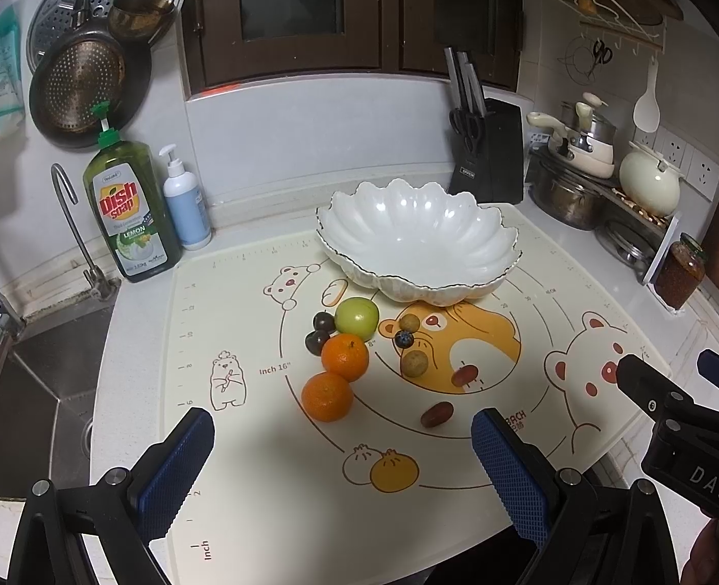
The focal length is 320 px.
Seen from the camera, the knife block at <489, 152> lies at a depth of 528 millimeters.
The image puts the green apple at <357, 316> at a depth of 320 millimeters.
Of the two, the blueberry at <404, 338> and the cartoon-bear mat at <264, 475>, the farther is the blueberry.
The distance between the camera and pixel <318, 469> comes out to 238 millimeters.
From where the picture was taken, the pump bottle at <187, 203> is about 430 millimeters away.
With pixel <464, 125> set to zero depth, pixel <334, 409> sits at -265 millimeters.
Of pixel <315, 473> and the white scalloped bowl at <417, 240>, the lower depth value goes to pixel <315, 473>.
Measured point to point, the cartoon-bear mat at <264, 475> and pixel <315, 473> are 45 millimeters apart.
